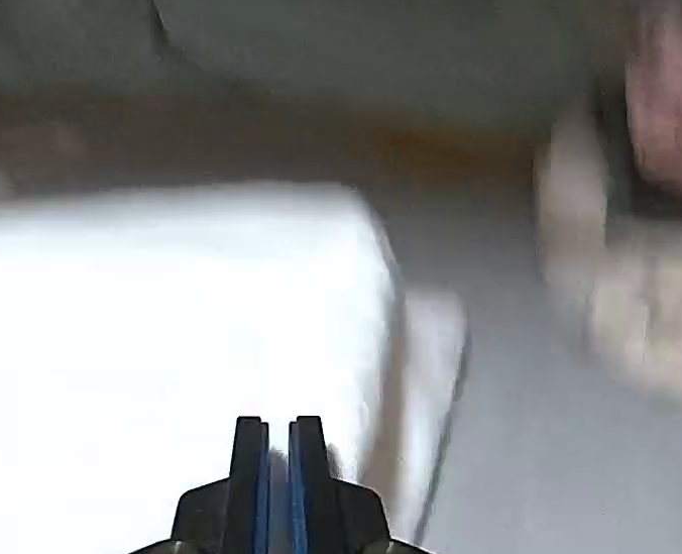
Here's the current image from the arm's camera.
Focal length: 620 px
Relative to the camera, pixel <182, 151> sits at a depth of 15 inches.
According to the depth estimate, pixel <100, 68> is 19 inches from the camera.
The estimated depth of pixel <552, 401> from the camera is 9 inches.
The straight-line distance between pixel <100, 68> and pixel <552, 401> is 18 inches.
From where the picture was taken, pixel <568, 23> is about 17 inches away.
